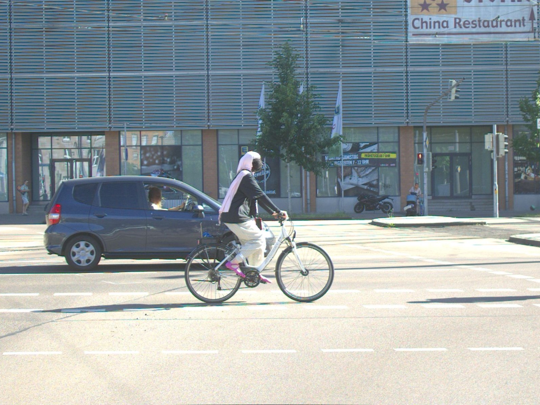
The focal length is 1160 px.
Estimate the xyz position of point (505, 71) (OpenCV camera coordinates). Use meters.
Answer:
(12.61, -6.99, 62.08)

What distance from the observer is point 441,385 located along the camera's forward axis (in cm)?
881

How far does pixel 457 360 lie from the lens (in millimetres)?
9985

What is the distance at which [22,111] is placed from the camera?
6300 centimetres

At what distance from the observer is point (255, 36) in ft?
205

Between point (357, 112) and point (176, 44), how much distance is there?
10.5 meters

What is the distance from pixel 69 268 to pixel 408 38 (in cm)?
4605

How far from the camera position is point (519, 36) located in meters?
61.9

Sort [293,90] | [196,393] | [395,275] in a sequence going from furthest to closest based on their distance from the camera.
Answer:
[293,90], [395,275], [196,393]

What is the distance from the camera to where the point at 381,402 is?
8119 mm

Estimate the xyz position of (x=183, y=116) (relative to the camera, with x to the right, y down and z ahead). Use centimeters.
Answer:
(-467, -464, 6264)

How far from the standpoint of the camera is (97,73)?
62753 mm

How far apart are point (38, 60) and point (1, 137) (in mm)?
4711

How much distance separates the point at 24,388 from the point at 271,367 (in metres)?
2.17

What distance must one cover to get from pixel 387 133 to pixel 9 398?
183 ft

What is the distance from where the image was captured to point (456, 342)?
10963 mm

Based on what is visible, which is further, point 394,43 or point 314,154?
point 394,43

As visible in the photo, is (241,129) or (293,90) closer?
(293,90)

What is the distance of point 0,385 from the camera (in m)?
8.54

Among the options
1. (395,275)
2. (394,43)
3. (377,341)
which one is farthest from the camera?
(394,43)

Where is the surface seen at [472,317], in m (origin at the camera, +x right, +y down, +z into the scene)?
(2.23, 1.26, 12.73)

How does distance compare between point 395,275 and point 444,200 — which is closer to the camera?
point 395,275

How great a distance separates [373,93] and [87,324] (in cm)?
5138
